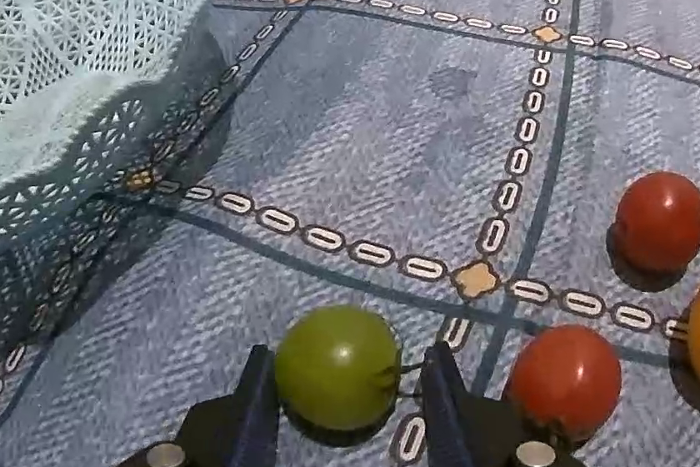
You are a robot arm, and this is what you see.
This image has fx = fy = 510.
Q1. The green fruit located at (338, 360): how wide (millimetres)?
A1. Maybe 28 mm.

